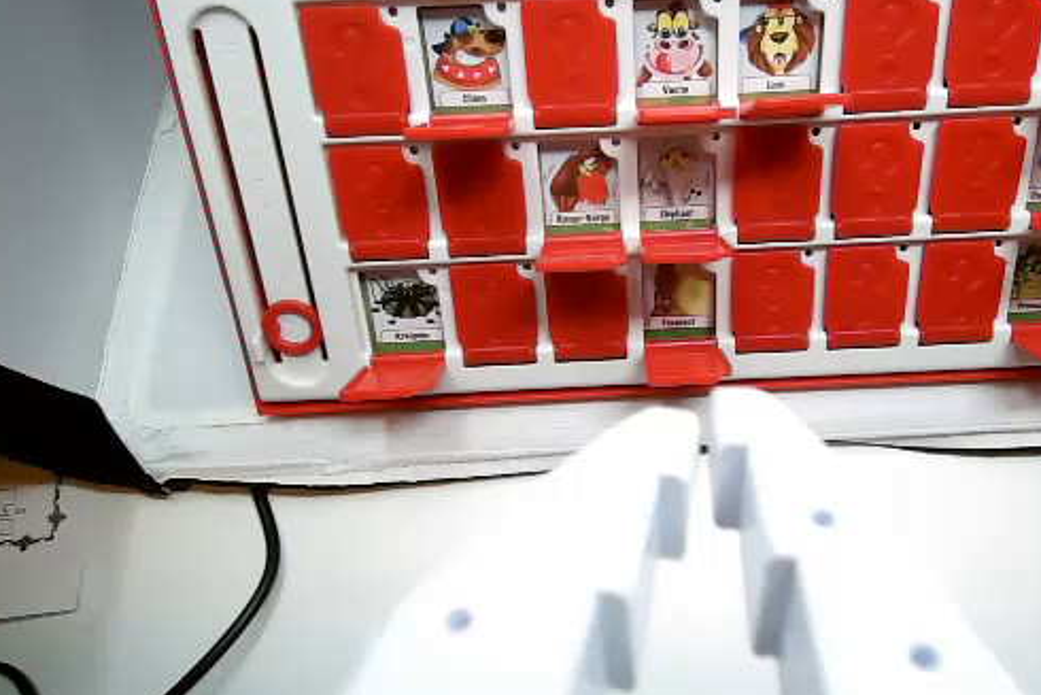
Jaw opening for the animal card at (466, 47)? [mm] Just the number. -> 24
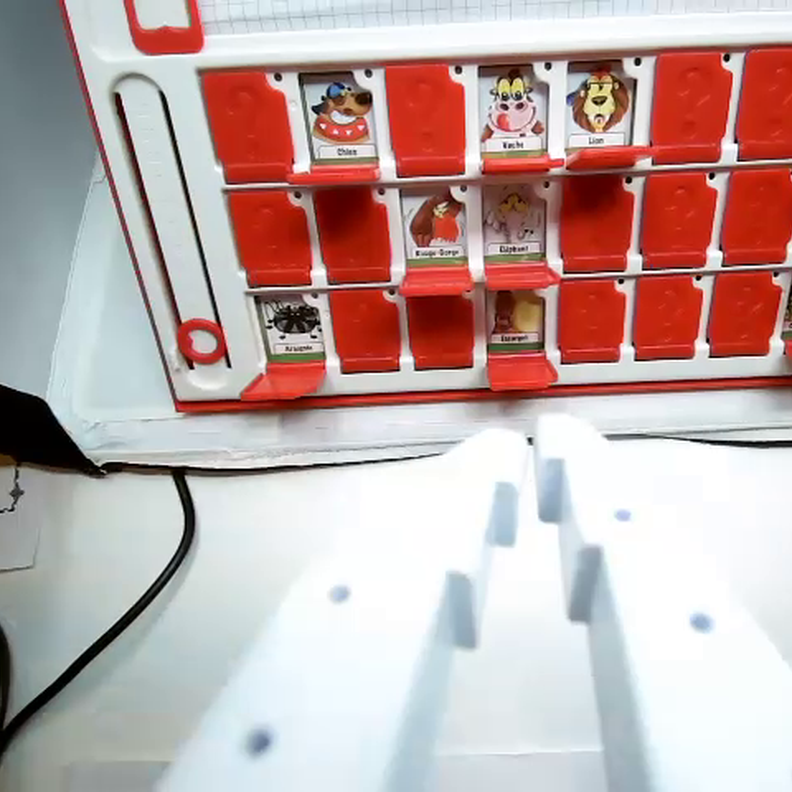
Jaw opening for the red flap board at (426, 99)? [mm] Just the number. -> 27
